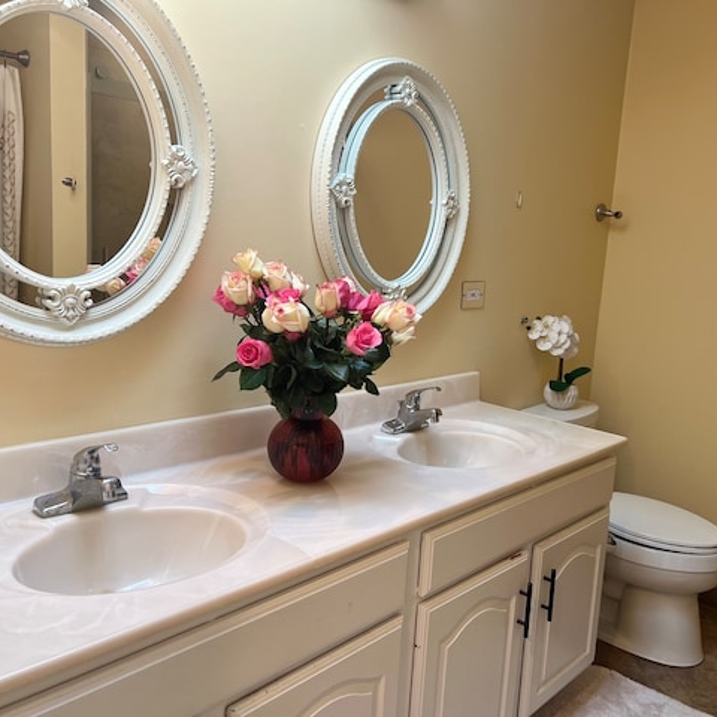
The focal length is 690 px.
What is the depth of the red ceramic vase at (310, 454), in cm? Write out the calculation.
Edges: (266, 450), (344, 450)
Physical size ~ 15.0 cm
Size in the image = 344 - 266 = 78 px
Distance = focal length * physical size / size in the image = 690 * 15.0 / 78 = 132.7 cm
